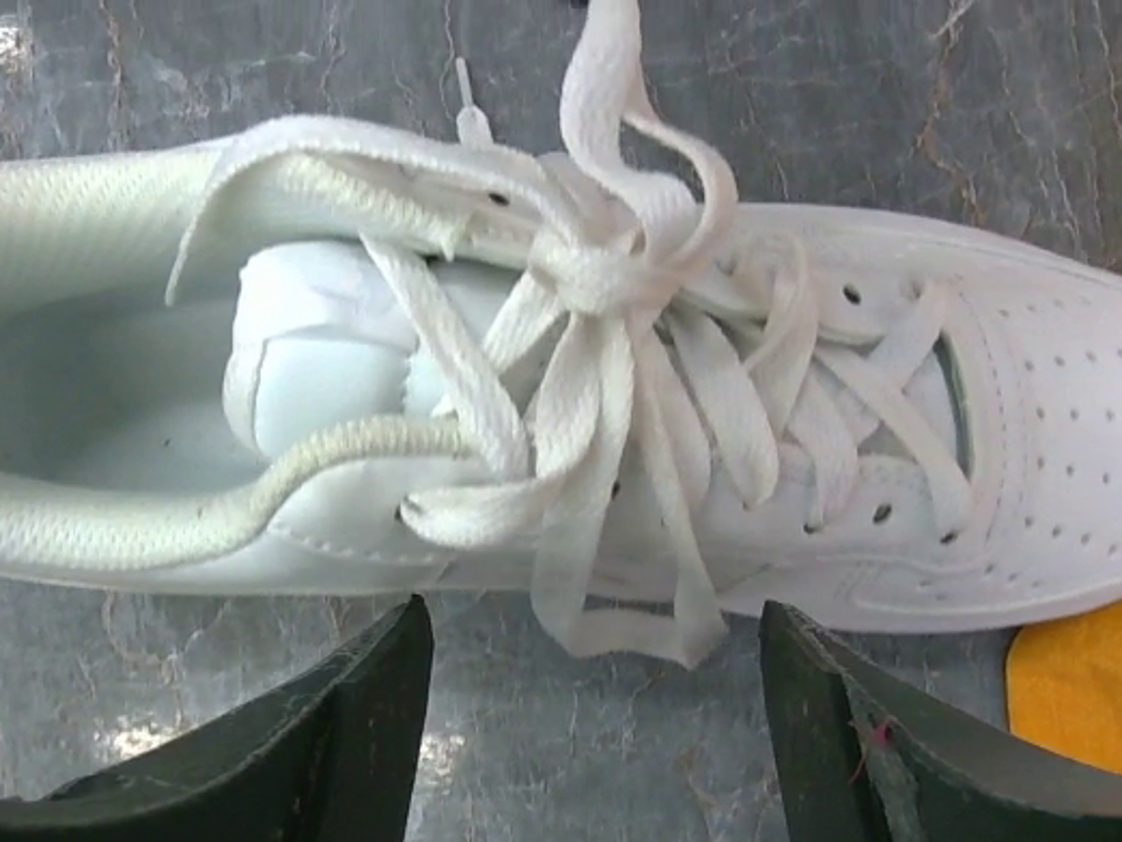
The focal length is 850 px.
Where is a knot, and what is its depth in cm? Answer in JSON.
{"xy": [597, 281], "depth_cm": 11.2}
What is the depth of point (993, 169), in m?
0.222
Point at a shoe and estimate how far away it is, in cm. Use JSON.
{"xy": [472, 365], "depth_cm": 11.1}
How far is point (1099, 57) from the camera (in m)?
0.224
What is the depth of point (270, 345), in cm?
11.0
